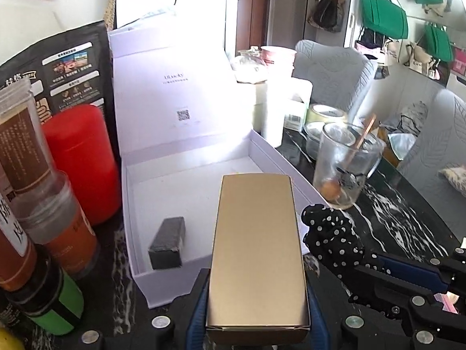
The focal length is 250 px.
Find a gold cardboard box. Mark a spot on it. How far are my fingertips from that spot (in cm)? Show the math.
Where the fingertips would meet: at (254, 275), depth: about 13.1 cm
Gold cardboard box: at (257, 304), depth: about 10.0 cm
Forward = object depth - fingertip depth = 10.0 - 13.1 = -3.1 cm
Right of the fingertips: about 0.1 cm
Down from the fingertips: about 0.5 cm
Total distance = sqrt(forward^2 + right^2 + down^2) = sqrt((-3.1)^2 + 0.1^2 + 0.5^2) = 3.1 cm
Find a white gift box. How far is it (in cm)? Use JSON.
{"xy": [184, 135], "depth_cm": 35.9}
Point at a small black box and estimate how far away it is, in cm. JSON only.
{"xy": [164, 252], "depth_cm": 18.5}
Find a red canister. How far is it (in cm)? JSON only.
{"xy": [77, 140], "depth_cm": 21.7}
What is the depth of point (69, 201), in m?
0.202
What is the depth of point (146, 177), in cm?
36.7
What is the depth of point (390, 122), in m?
1.767
